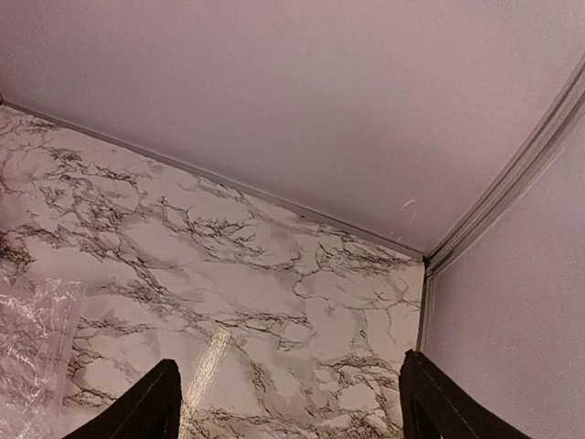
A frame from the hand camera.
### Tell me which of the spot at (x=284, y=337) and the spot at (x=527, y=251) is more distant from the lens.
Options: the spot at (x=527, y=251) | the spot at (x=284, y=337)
the spot at (x=284, y=337)

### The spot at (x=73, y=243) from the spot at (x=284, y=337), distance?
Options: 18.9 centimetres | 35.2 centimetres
35.2 centimetres

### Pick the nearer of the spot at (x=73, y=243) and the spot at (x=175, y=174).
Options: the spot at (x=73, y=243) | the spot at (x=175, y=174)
the spot at (x=73, y=243)

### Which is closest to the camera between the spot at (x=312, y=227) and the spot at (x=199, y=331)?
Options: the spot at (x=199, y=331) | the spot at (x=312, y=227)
the spot at (x=199, y=331)

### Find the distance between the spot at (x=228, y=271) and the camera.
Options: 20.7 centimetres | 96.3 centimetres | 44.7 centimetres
44.7 centimetres

